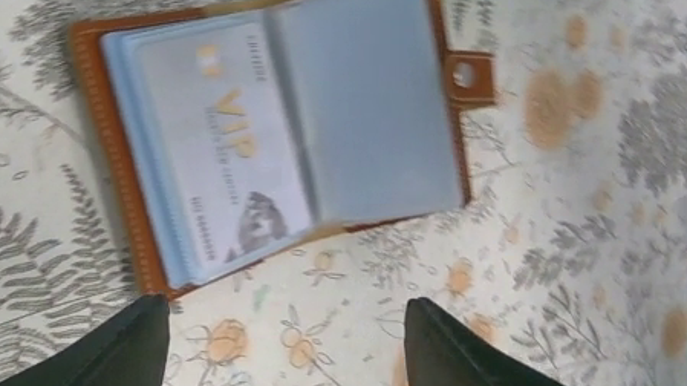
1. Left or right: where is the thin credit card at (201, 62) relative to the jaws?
Looks like left.
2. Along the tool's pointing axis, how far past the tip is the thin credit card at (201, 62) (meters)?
0.121 m in the pointing direction.
